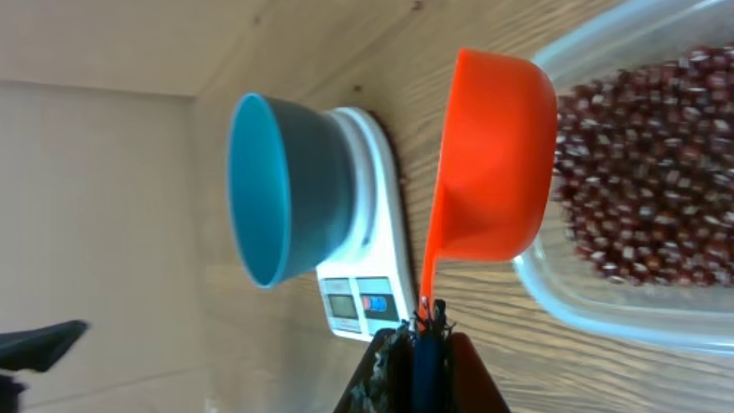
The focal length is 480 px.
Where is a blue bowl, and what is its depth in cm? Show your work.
Position in the image: (289, 156)
Endpoints: (290, 103), (290, 277)
Size in the image = 277 - 103 = 174 px
True size ~ 13.7 cm
Depth = focal length * true size / size in the image = 480 * 13.7 / 174 = 37.8 cm
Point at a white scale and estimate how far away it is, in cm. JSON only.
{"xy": [364, 274], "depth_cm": 42.7}
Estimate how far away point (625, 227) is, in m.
0.203
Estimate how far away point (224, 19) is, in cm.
71.5
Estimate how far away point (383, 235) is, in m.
0.398
